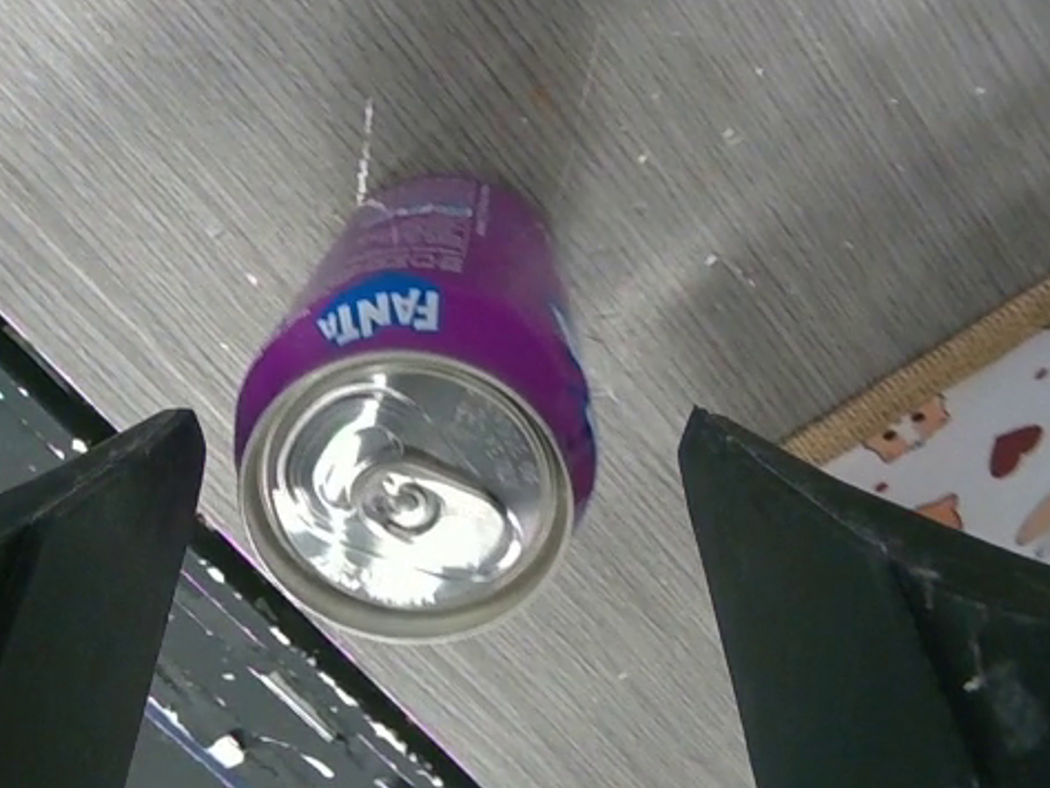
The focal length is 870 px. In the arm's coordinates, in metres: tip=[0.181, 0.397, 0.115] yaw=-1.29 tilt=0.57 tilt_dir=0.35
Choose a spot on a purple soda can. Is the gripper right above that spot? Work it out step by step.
Purple soda can: at (419, 450)
Where the gripper would land: (438, 430)
Error right in the picture ≈ -0.002 m
Error up in the picture ≈ 0.003 m
Picture right, in the arm's axes = (cos(yaw), sin(yaw)) = (cos(-1.29), sin(-1.29)) = (0.277, -0.961)
Picture up, in the arm's axes = (-sin(yaw), cos(yaw)) = (0.961, 0.277)
Move = error right · picture right + error up · picture up = -0.002 · (0.277, -0.961) + 0.003 · (0.961, 0.277) = (0.002, 0.003) m
Goal = tip + move = (0.181, 0.397) + (0.002, 0.003) = (0.183, 0.400) m
Length of the move = √(0.002² + 0.003²) = 0.004 m
Lined up (within 0.02 m)? 0.004 < 0.02, so yes
